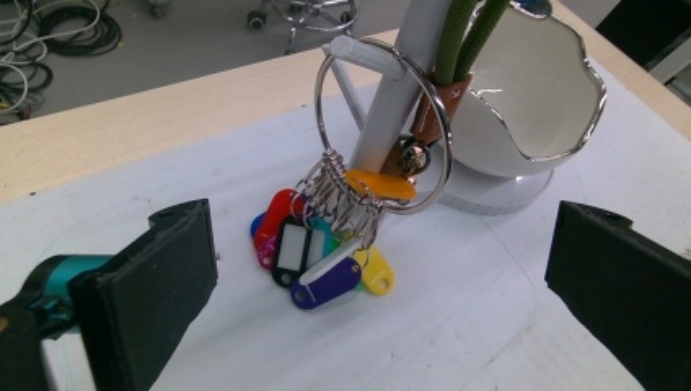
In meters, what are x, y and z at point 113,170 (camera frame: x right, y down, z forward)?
(-0.157, -0.016, 0.239)

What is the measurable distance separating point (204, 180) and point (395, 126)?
14.8cm

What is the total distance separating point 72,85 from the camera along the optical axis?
1.01 m

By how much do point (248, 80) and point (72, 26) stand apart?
117.2 centimetres

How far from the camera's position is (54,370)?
0.18m

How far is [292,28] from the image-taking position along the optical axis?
1.27 m

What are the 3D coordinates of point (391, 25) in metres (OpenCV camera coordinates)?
(0.202, -0.711, 1.479)

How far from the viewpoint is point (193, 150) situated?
261 millimetres

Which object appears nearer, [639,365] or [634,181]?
[639,365]

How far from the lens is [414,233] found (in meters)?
0.27

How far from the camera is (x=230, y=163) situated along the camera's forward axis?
0.26 m

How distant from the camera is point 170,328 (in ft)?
0.23

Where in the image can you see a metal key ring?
(383, 123)

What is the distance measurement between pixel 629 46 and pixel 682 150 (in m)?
1.67

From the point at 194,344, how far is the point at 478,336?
0.592ft

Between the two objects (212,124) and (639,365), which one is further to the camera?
(212,124)

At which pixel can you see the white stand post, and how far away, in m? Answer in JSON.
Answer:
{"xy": [400, 90], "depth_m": 0.155}

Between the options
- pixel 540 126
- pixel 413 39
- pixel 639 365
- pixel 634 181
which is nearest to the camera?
pixel 639 365

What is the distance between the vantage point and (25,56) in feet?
3.33
